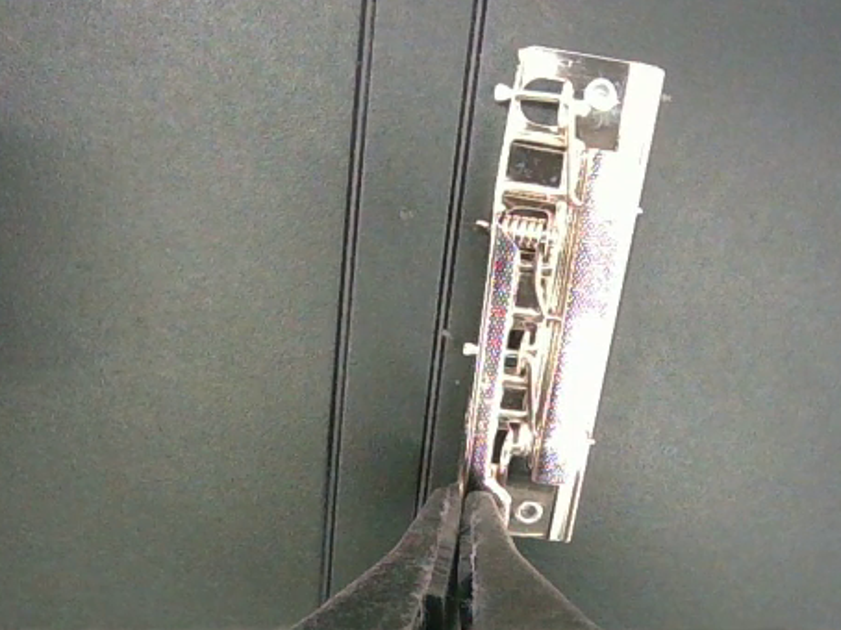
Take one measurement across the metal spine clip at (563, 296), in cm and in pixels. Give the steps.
Actual size ≈ 2.7 cm
Edges: (488, 281), (617, 307)
Size in pixels = √((617 - 488)² + (307 - 281)²) = 132 px
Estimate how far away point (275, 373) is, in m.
0.147
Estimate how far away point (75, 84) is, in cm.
12.8
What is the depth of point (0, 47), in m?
0.125
